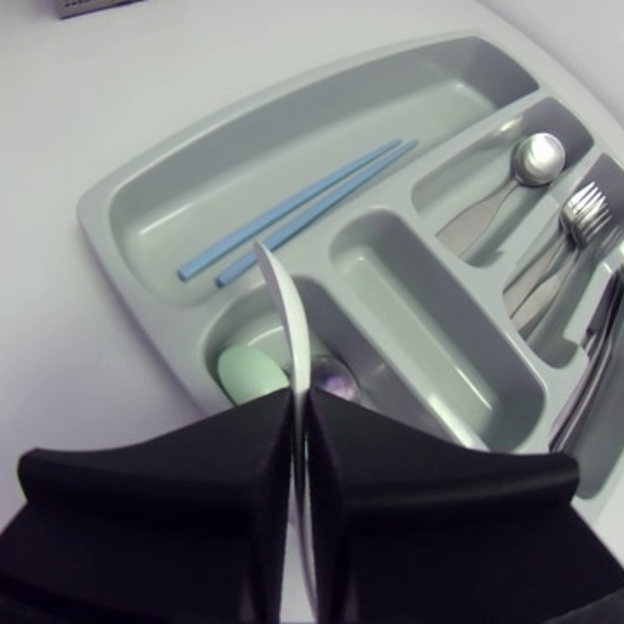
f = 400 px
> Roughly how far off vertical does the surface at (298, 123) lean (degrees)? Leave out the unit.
7
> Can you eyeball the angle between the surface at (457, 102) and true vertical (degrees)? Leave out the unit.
88
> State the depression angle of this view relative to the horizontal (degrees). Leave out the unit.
66
